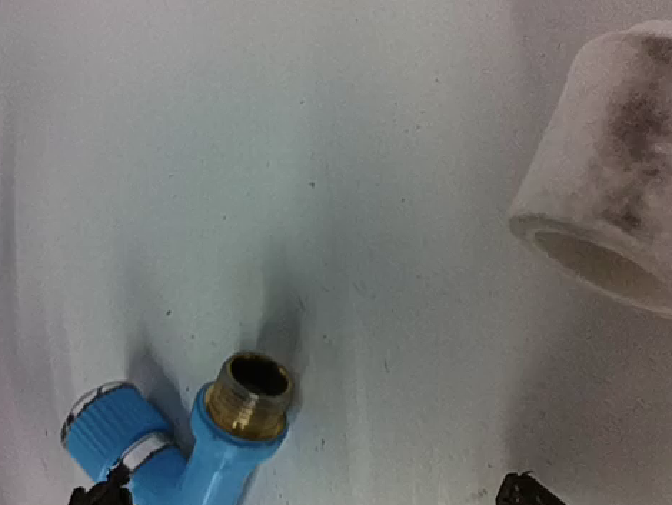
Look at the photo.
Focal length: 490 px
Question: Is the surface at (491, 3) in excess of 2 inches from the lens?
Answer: yes

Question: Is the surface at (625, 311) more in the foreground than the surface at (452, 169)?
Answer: yes

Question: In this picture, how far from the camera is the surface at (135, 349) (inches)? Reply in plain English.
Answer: Looks like 7.5 inches.

